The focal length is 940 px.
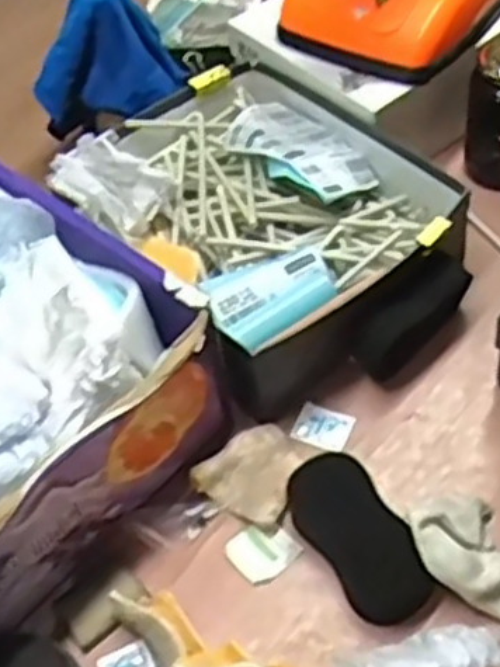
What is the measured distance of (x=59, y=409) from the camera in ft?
2.225

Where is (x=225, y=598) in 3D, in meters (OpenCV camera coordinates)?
(-0.017, 0.192, 0.707)

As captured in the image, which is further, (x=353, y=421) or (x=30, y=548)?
(x=353, y=421)

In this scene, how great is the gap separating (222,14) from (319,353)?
17.37 inches

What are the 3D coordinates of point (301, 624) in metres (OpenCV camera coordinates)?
(0.037, 0.205, 0.688)

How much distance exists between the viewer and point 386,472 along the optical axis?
2.464ft

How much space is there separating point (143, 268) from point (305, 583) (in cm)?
25.9

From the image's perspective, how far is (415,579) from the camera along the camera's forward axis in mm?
665

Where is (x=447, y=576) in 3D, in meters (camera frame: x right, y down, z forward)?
(0.136, 0.166, 0.657)

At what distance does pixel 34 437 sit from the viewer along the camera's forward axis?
643mm

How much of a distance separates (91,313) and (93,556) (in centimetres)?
18.3

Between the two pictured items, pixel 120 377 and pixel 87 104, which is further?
pixel 87 104

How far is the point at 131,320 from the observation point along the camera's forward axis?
666 mm

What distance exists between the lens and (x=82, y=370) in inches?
26.22

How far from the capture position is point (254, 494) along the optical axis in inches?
29.34

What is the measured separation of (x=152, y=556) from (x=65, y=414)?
0.138 metres

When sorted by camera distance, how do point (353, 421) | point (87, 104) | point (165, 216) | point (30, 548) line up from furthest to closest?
point (87, 104), point (165, 216), point (353, 421), point (30, 548)

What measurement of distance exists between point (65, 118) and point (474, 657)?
0.609 metres

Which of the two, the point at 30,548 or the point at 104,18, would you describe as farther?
the point at 104,18

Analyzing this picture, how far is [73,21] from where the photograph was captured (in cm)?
88.1

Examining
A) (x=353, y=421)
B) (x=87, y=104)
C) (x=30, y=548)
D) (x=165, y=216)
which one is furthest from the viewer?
(x=87, y=104)

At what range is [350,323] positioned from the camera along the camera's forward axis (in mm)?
792

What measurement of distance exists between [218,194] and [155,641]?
392 millimetres
